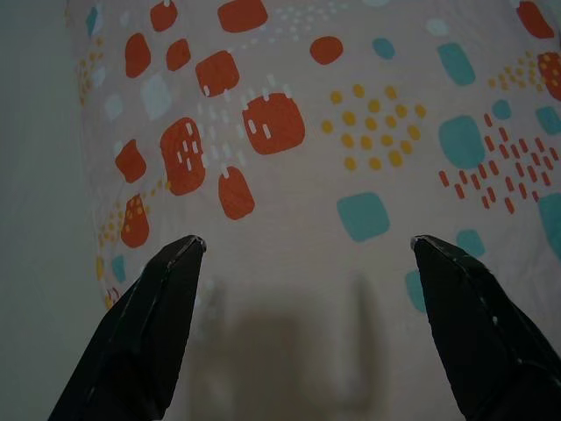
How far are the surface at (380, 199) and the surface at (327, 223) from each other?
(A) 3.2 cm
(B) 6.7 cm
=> A
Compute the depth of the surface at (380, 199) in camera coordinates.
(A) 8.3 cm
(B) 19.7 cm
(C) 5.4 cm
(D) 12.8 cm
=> B
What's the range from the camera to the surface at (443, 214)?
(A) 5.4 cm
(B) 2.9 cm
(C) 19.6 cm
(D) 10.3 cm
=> C
